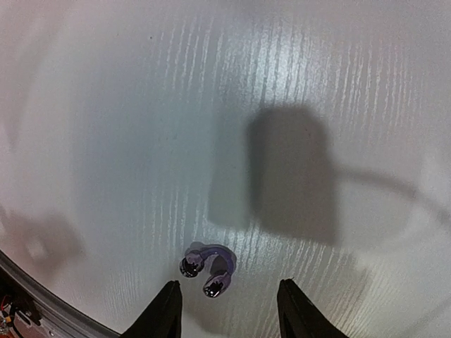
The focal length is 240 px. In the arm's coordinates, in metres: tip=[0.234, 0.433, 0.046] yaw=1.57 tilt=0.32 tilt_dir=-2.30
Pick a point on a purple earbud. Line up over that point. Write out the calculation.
Purple earbud: at (192, 264)
Going straight down, the gripper lands at: (244, 249)
Gap right in the picture ≈ -0.030 m
Gap up in the picture ≈ -0.011 m
Picture right, in the arm's axes = (cos(yaw), sin(yaw)) = (cos(1.57), sin(1.57)) = (0.001, 1.000)
Picture up, in the arm's axes = (-sin(yaw), cos(yaw)) = (-1.000, 0.001)
Move = gap right * picture right + gap up * picture up = -0.030 * (0.001, 1.000) + (-0.011) * (-1.000, 0.001) = (0.011, -0.030) m
Target = tip + move = (0.234, 0.433) + (0.011, -0.030) = (0.245, 0.403) m
Length of the move = sqrt(0.011^2 + (-0.030)^2) = 0.032 m
Already lined up (within 0.02 m)? 0.032 >= 0.02, so no
